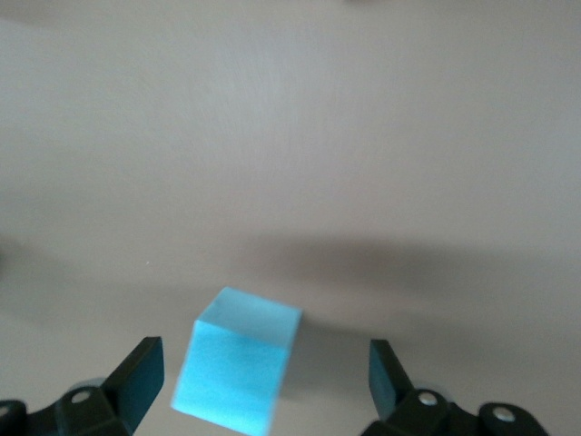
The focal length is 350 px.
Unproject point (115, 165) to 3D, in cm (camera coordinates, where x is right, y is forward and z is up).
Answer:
(-13.7, 27.0, 4.2)

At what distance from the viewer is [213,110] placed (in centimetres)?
25.8

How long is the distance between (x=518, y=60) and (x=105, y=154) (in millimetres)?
305

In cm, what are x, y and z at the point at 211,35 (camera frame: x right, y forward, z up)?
(-5.9, 25.3, 13.3)

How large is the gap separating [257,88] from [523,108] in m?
0.185

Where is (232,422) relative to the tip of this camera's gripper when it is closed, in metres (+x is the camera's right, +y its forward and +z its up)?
(-0.026, 0.051, -0.065)

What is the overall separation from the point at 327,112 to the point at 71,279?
0.800ft

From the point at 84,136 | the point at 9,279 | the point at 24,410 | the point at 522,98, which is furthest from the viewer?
the point at 9,279

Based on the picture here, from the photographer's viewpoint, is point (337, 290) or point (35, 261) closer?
point (337, 290)

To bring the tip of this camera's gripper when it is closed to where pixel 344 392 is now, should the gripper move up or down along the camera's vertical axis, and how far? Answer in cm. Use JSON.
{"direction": "down", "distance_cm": 7.6}

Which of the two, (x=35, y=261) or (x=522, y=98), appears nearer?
(x=522, y=98)

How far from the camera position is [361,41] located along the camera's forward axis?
9.57 inches

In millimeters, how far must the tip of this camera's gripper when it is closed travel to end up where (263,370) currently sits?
56

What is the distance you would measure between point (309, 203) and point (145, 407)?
0.545 feet

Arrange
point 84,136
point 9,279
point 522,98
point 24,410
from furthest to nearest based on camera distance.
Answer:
point 9,279 → point 84,136 → point 522,98 → point 24,410

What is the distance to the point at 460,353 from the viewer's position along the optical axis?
26.0 cm

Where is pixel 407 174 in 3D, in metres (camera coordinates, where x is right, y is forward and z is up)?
(0.082, 0.250, 0.032)

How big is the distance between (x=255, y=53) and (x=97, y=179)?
0.155 metres

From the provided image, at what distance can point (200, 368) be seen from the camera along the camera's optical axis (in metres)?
0.214

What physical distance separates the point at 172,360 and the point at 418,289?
0.666 feet

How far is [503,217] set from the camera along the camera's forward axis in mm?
247

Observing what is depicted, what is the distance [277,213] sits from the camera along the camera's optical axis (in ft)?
0.861

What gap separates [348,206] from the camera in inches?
10.11

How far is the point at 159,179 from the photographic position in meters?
0.268

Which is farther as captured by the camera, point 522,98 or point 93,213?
point 93,213

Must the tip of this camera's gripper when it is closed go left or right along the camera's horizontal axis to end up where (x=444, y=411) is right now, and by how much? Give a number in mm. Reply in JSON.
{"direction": "right", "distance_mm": 54}

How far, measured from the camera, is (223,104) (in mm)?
257
